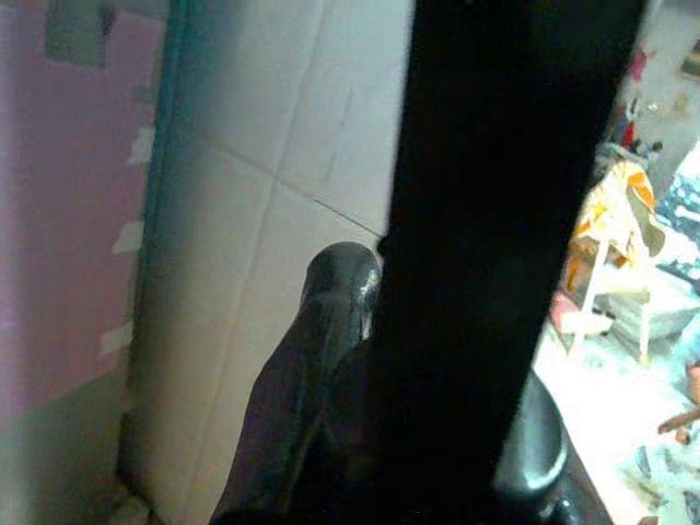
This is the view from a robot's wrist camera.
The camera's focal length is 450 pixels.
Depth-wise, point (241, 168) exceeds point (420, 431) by 18.9 in.
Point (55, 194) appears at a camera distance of 14.8 in.
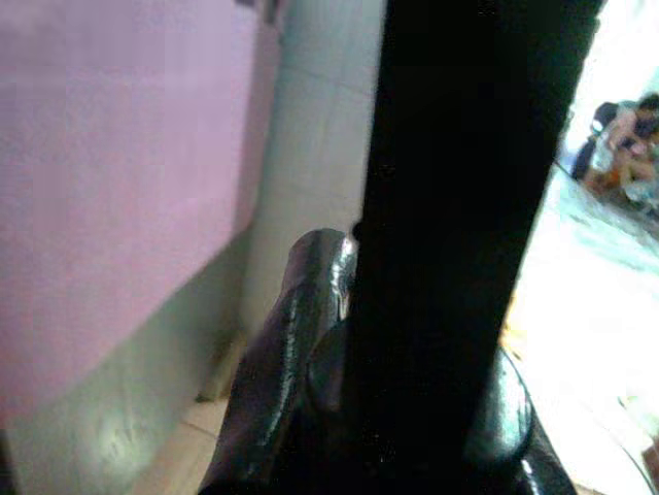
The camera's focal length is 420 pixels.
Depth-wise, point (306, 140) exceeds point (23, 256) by 22.2 in.
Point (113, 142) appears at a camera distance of 15.1 in.
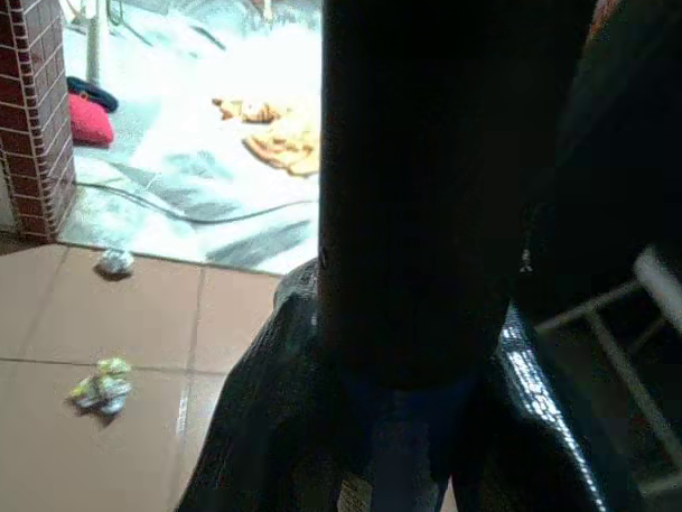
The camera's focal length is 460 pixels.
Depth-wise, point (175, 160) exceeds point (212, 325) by 12.5 in.
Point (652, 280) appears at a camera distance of 37.4 in.
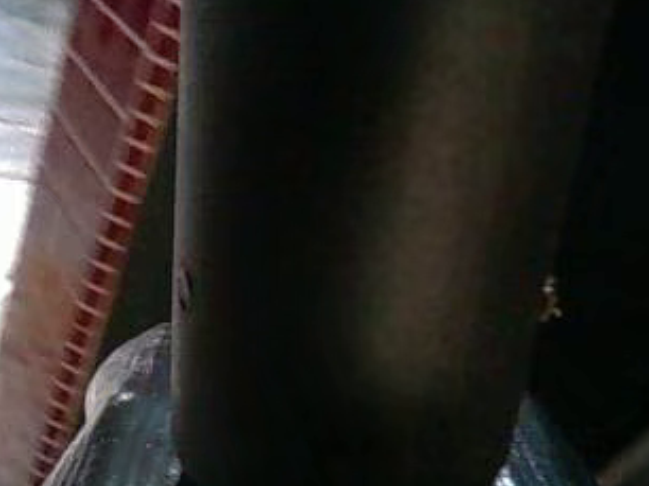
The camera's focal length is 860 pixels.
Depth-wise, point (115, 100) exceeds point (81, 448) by 20.4 in.
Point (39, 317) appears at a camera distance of 27.8 in.
